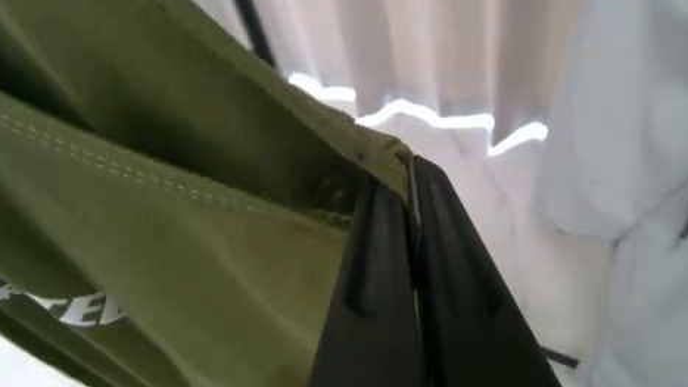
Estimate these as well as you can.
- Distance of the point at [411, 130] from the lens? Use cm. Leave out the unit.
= 139.7
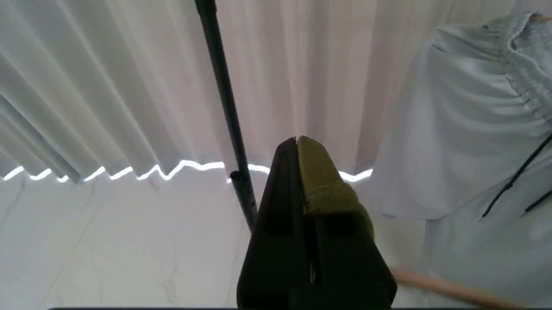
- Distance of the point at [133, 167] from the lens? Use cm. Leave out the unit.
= 151.8
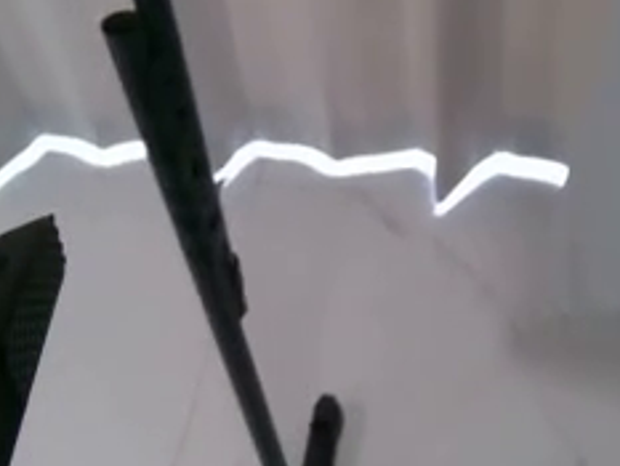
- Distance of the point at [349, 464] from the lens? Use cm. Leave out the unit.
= 107.2
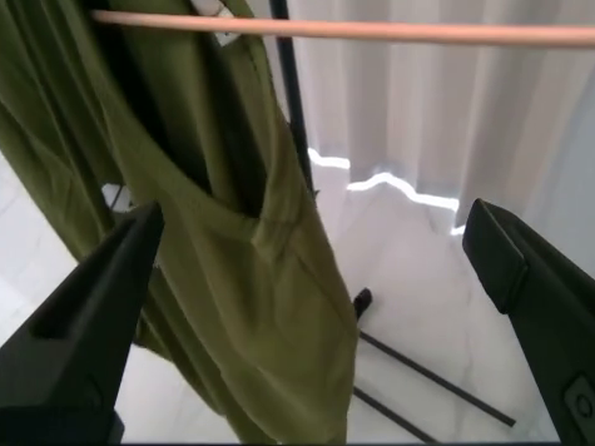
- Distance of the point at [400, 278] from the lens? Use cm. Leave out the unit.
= 123.4
